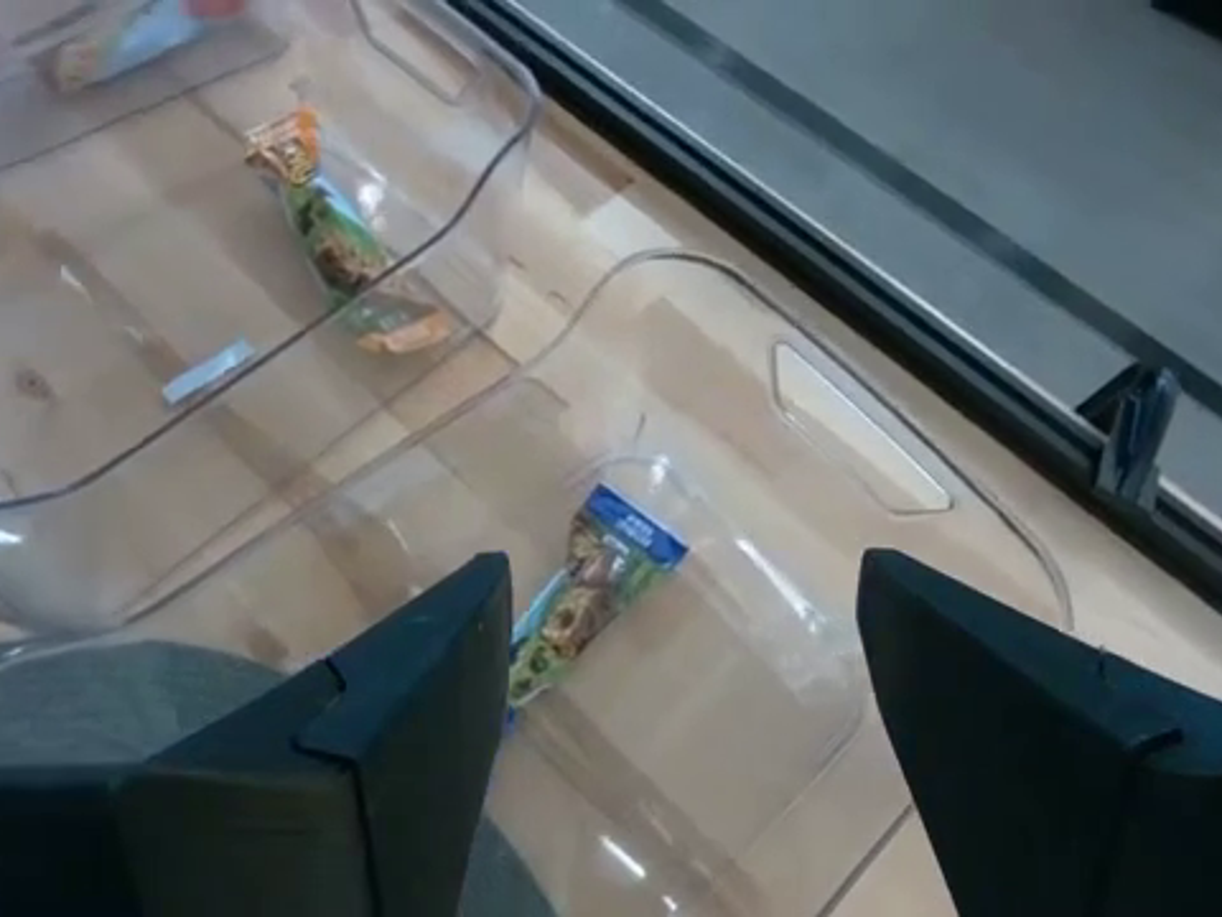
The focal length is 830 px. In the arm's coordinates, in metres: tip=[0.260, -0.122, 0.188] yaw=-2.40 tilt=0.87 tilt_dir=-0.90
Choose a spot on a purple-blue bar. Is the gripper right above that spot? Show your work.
Purple-blue bar: pixel (589, 592)
Where the gripper would land: (614, 796)
Gap right in the image ≈ -0.012 m
Gap up in the image ≈ 0.065 m
Image right, in the arm's axes = (cos(yaw), sin(yaw)) = (cos(-2.40), sin(-2.40)) = (-0.737, -0.675)
Image up, in the arm's axes = (-sin(yaw), cos(yaw)) = (0.675, -0.737)
Move = gap right * image right + gap up * image up = -0.012 * (-0.737, -0.675) + 0.065 * (0.675, -0.737) = (0.053, -0.040) m
Target = tip + move = (0.260, -0.122) + (0.053, -0.040) = (0.313, -0.162) m
Distance to move = sqrt(0.053^2 + (-0.040)^2) = 0.066 m
Lined up (within 0.02 m)? 0.066 >= 0.02, so no
